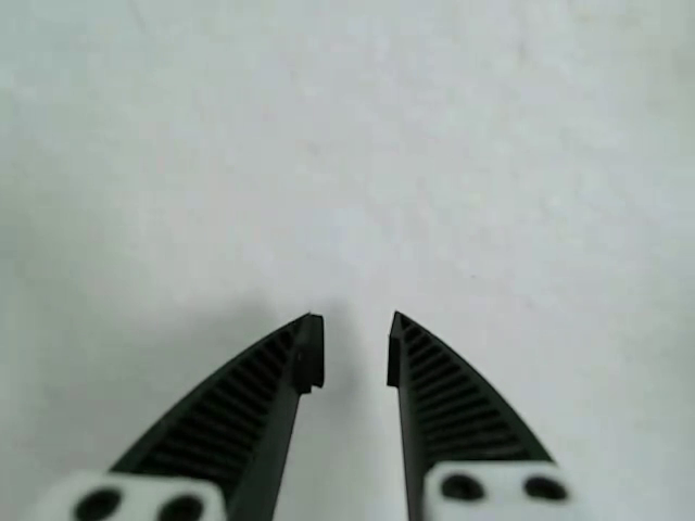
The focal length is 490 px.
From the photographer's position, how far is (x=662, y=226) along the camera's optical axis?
6.59 inches

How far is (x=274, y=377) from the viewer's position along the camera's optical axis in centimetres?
10.7

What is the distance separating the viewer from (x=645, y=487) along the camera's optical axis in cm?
15.8

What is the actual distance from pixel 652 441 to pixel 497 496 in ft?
0.39

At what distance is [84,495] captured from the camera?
0.07 m

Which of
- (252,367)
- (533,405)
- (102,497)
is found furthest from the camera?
(533,405)

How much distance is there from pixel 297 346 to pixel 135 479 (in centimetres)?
4.7

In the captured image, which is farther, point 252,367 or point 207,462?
point 252,367

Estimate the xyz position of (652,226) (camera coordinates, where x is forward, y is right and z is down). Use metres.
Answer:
(0.168, 0.104, -0.012)

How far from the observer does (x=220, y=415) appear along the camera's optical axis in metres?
0.09

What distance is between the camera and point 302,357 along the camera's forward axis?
114 mm

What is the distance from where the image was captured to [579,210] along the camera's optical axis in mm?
170

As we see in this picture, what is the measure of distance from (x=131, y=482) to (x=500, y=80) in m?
0.17

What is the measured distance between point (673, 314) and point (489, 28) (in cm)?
11.7

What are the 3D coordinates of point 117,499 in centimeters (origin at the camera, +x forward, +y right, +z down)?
(7.2, -3.4, 3.5)

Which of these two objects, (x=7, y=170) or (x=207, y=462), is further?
(x=7, y=170)

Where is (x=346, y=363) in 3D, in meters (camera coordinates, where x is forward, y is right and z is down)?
(0.170, 0.000, 0.036)

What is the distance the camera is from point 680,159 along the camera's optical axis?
0.555 feet

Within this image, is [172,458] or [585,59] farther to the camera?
[585,59]

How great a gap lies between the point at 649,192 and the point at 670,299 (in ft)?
0.12

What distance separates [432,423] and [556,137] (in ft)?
0.41

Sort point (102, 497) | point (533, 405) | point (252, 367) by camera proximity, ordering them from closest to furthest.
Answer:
point (102, 497), point (252, 367), point (533, 405)

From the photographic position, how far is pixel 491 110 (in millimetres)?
175
